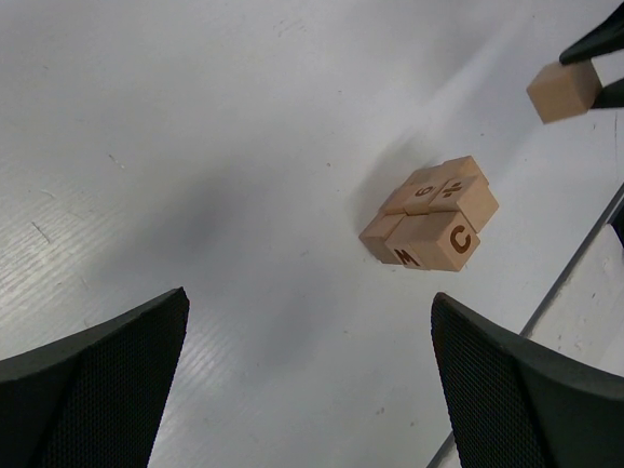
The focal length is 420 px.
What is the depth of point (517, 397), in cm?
8.0
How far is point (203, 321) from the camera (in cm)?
31.1
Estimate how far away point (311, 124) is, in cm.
34.8
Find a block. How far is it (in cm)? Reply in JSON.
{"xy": [564, 91], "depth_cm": 26.5}
